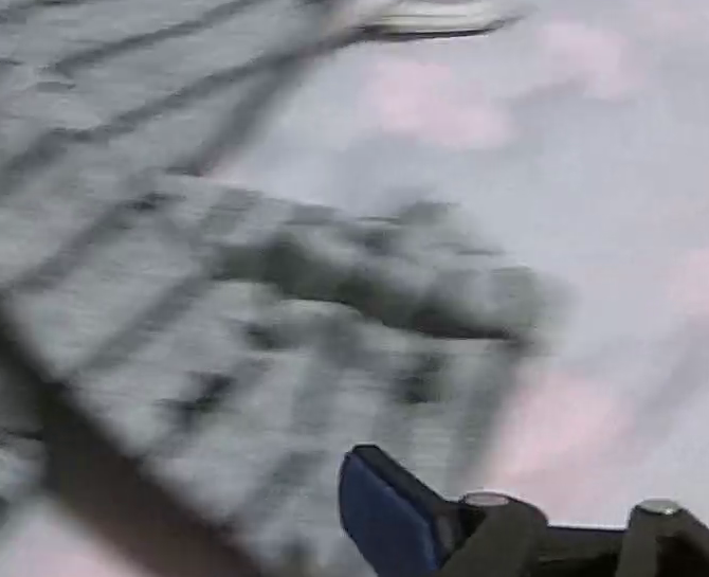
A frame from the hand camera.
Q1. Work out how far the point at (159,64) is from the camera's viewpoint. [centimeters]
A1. That's 26.9 cm.

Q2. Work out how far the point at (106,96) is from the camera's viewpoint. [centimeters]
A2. That's 25.0 cm.

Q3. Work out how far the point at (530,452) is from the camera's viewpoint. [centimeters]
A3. That's 23.4 cm.

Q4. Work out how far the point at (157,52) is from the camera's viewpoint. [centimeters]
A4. That's 27.1 cm.

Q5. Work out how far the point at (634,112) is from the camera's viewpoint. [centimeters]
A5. That's 39.3 cm.

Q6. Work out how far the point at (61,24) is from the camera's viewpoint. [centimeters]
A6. That's 26.0 cm.

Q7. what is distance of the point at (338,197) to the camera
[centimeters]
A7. The camera is 28.4 cm from the point at (338,197).

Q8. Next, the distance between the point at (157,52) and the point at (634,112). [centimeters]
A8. Somewhere around 25.3 cm.

